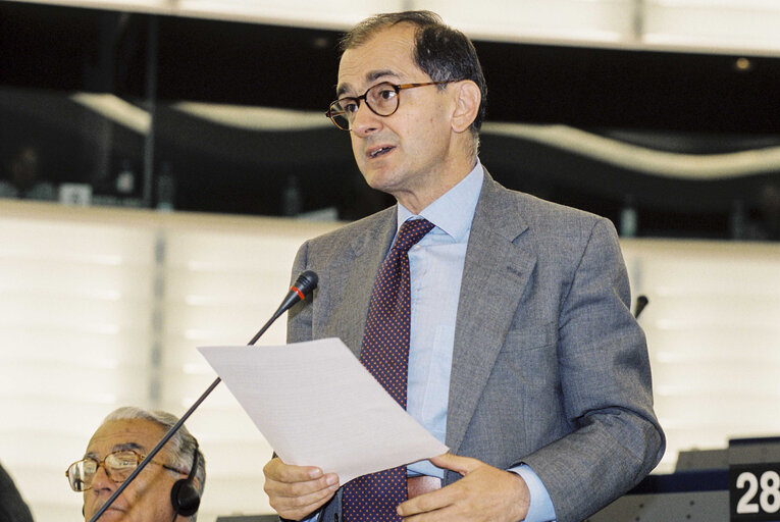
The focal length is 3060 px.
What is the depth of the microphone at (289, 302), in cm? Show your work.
Opposite edges: (310, 271), (252, 345)
True size across the line of sight ≈ 12.2 cm
Size in the image = √((310 − 252)² + (345 − 271)²) = 94 px
Distance from the camera = focal length × true size / size in the image = 3060 × 12.2 / 94 = 397.1 cm
